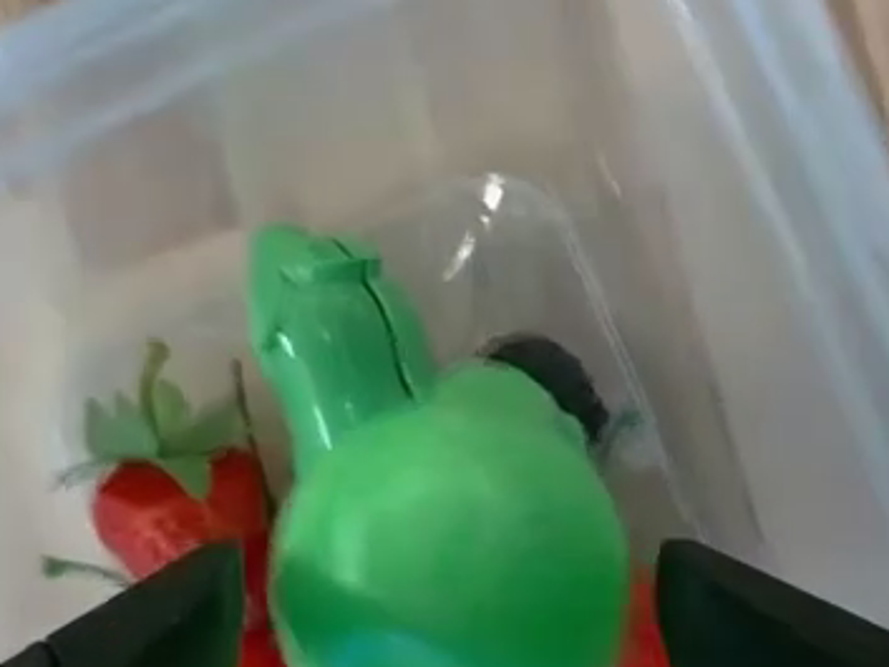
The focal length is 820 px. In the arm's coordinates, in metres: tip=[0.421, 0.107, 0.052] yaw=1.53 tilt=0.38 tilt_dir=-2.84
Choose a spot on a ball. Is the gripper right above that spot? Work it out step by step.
Ball: pixel (452, 572)
Where the gripper would land: (469, 582)
Gap right in the image ≈ -0.002 m
Gap up in the image ≈ 0.003 m
Image right, in the arm's axes = (cos(yaw), sin(yaw)) = (cos(1.53), sin(1.53)) = (0.041, 0.999)
Image up, in the arm's axes = (-sin(yaw), cos(yaw)) = (-0.999, 0.041)
Move = gap right × image right + gap up × image up = -0.002 × (0.041, 0.999) + 0.003 × (-0.999, 0.041) = (-0.003, -0.002) m
New position = tip + move = (0.421, 0.107) + (-0.003, -0.002) = (0.418, 0.105) m
Length of the move = √((-0.003)² + (-0.002)²) = 0.004 m
Lined up (within 0.02 m)? 0.004 < 0.02, so yes
